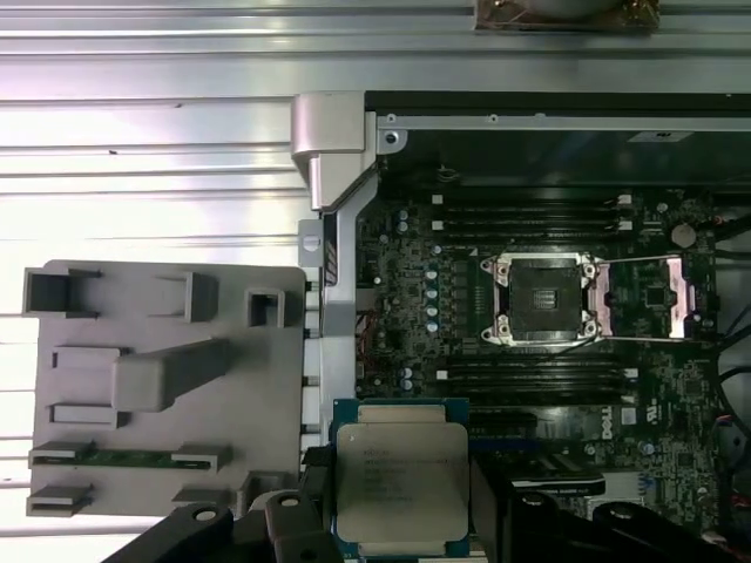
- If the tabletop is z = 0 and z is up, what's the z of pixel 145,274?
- Roughly 0.000 metres
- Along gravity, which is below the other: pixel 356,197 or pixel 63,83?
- Pixel 63,83
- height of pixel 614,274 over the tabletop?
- Roughly 0.016 metres
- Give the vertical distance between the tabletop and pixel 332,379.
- Roughly 0.165 metres
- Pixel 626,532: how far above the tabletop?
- Roughly 0.290 metres
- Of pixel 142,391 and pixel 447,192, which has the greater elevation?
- Pixel 142,391
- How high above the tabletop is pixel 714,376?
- Roughly 0.018 metres
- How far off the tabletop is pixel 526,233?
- Roughly 0.018 metres
